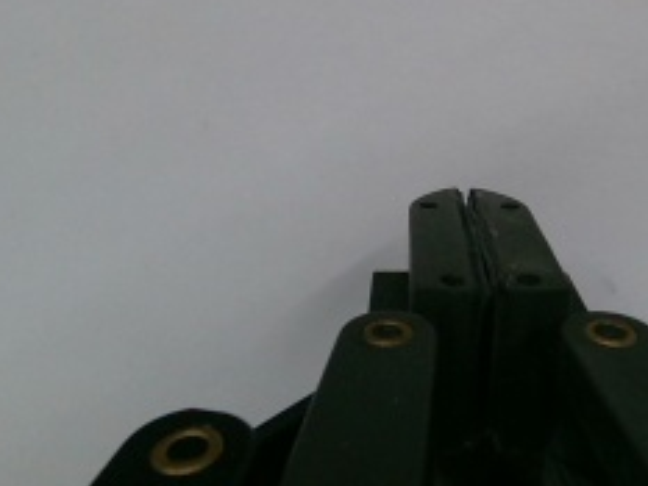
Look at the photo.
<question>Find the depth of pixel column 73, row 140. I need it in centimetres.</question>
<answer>16.8 centimetres.</answer>
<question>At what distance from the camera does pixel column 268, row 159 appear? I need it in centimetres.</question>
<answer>15.0 centimetres.</answer>
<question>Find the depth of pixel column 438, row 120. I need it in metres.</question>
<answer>0.142 metres.</answer>
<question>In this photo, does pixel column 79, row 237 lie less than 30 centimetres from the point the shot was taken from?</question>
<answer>Yes.</answer>
